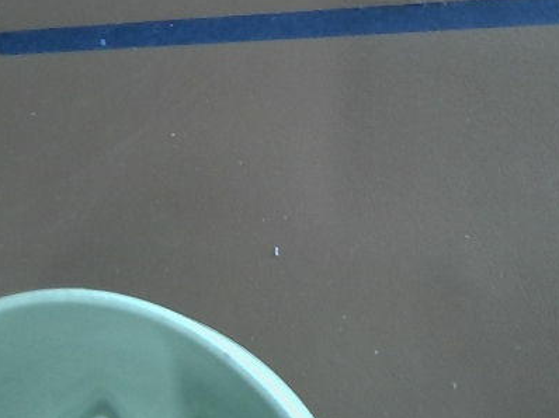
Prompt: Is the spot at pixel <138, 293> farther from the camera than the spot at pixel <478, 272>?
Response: yes

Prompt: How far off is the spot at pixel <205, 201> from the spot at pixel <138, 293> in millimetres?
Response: 41 millimeters

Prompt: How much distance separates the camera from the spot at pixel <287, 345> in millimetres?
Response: 214 millimeters

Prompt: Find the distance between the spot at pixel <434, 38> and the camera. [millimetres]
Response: 216 millimeters

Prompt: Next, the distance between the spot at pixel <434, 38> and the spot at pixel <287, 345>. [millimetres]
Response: 114 millimeters

